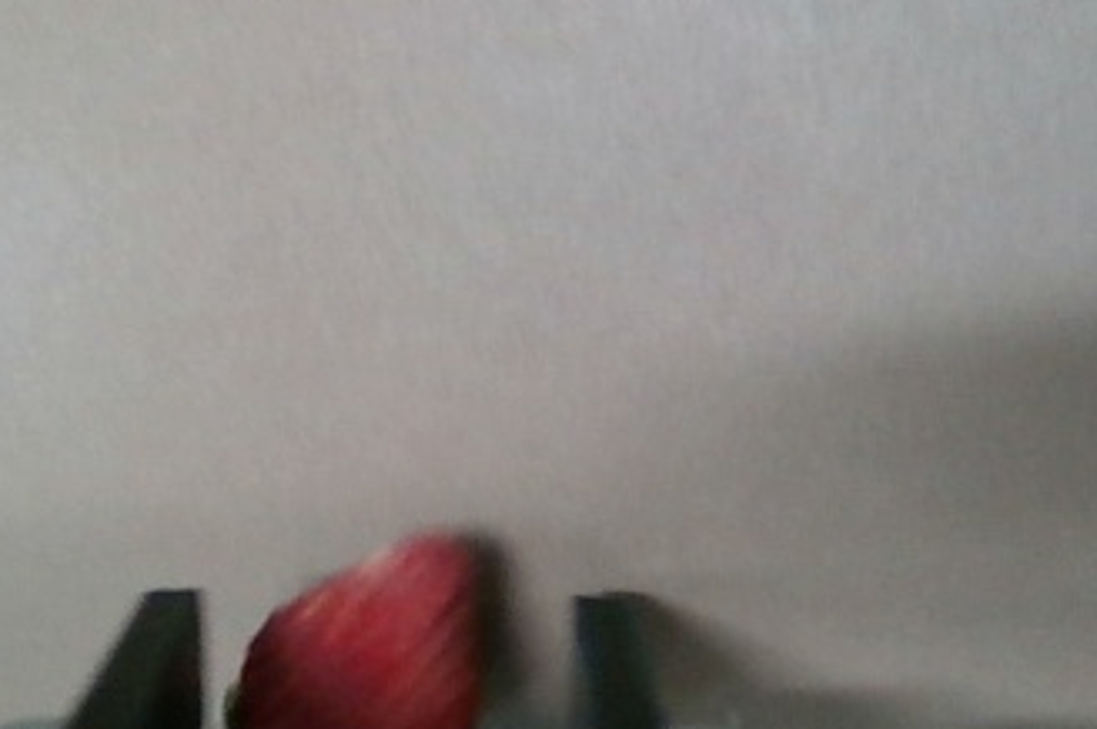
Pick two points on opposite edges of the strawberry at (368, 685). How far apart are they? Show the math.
True size ≈ 2.8 cm
Opposite edges: (239, 685), (479, 685)
Apparent size = 479 − 239 = 240 px
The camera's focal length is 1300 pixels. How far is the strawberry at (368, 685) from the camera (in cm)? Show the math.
Depth = focal length × true size / apparent size = 1300 × 2.8 / 240 = 15.2 cm
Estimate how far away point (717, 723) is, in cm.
15.4
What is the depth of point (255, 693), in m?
0.151
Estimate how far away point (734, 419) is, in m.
0.152
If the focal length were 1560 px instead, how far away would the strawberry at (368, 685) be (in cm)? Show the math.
Depth = focal length × true size / apparent size = 1560 × 2.8 / 240 = 18.2 cm
